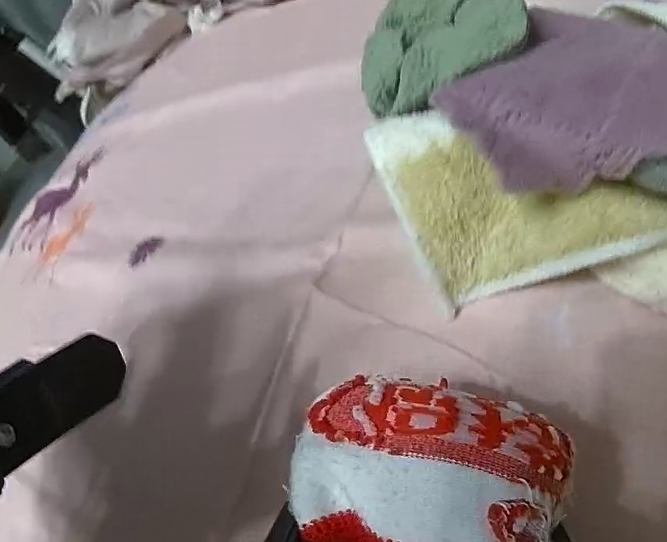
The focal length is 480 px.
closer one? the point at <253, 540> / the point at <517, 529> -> the point at <517, 529>
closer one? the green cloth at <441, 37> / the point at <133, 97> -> the green cloth at <441, 37>
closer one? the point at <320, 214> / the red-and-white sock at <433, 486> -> the red-and-white sock at <433, 486>
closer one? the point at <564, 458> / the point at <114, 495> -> the point at <564, 458>
